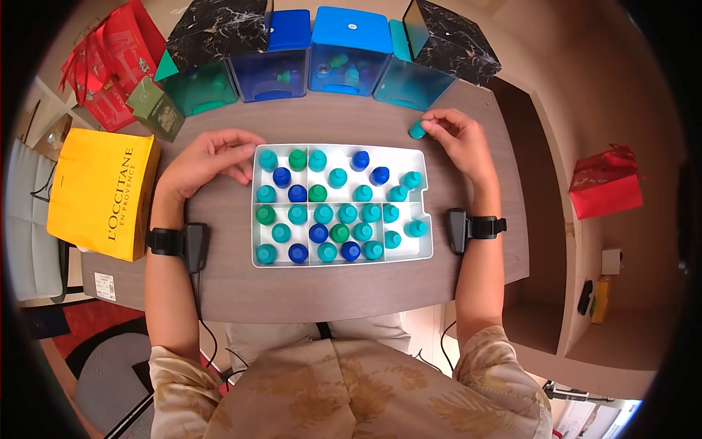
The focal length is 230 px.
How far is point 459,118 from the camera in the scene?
299 mm

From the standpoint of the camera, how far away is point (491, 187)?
29.4cm

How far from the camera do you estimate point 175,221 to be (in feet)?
0.790

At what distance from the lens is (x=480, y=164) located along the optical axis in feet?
0.965

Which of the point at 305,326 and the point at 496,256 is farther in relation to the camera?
the point at 305,326

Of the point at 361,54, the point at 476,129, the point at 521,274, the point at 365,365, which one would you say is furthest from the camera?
the point at 521,274

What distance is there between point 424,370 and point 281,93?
497mm

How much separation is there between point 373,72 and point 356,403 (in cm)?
54.5

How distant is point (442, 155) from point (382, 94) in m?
0.162

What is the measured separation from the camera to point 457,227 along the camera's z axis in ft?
1.080

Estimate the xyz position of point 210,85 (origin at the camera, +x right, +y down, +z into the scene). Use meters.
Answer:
(-0.257, -0.240, 0.300)

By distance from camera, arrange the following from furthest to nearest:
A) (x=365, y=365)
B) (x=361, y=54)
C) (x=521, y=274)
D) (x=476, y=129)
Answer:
(x=521, y=274), (x=361, y=54), (x=365, y=365), (x=476, y=129)

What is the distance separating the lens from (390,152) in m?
0.342

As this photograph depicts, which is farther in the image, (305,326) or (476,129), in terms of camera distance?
(305,326)

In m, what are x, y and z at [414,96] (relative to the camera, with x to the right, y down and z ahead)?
(0.124, -0.235, 0.384)

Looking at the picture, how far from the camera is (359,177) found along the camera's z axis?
0.339m

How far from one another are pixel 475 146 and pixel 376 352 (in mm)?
380

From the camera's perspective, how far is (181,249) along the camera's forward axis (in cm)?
23.7

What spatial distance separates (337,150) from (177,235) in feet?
0.870

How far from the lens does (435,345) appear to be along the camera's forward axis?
1043 millimetres

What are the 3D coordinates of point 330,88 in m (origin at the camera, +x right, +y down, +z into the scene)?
(-0.036, -0.230, 0.356)

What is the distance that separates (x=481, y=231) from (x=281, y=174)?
1.015 ft

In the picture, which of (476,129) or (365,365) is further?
(365,365)
